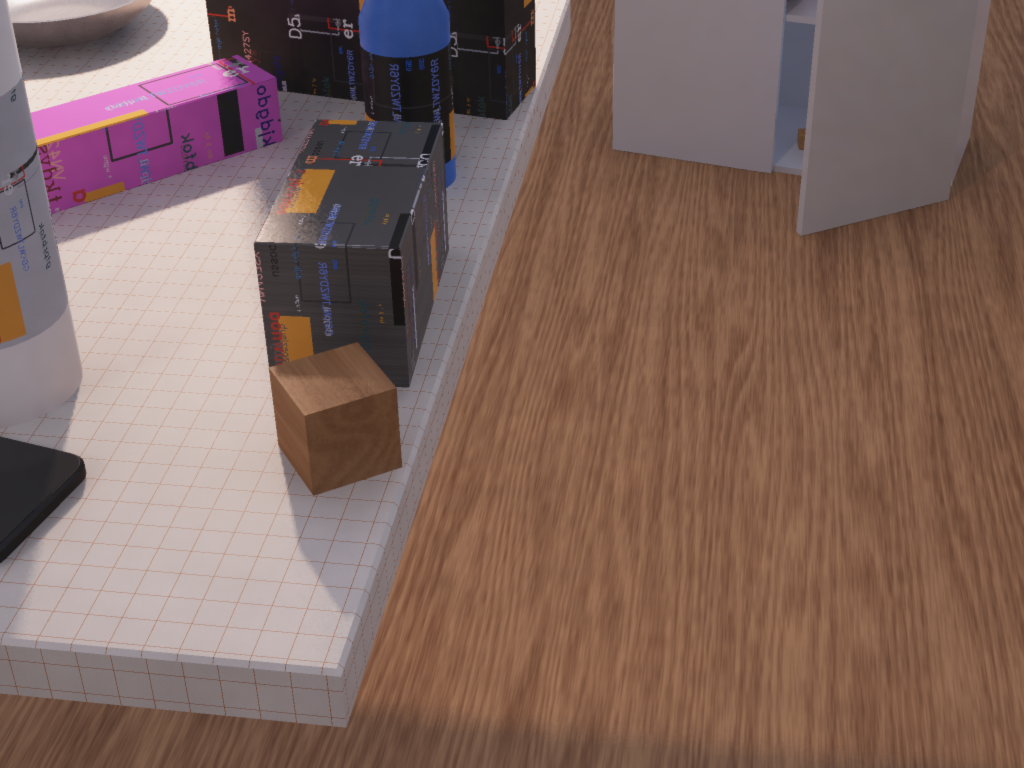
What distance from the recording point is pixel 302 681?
0.58 meters

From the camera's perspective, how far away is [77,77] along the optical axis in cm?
104.2

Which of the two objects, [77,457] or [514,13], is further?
[514,13]

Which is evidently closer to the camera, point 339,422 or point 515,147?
point 339,422

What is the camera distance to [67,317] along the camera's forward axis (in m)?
0.71

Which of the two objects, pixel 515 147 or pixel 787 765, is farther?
pixel 787 765

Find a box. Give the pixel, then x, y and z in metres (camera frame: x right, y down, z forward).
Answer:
(356, 244), at (-0.068, -0.061, 0.687)

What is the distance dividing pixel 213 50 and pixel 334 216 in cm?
35.6

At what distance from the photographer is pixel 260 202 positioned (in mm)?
885

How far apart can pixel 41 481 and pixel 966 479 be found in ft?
4.72

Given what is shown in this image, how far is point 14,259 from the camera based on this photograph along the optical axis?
67.0 centimetres

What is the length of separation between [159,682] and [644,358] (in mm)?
1572

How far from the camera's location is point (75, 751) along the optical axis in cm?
154.8

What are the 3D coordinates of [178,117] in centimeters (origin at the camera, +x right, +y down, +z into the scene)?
(-19.1, -15.3, 90.0)

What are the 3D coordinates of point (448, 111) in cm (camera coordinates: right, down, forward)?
(-3.5, -15.2, 87.5)

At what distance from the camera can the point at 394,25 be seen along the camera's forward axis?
2.737 feet

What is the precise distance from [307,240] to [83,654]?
0.21m

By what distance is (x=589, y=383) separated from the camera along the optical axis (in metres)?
2.07
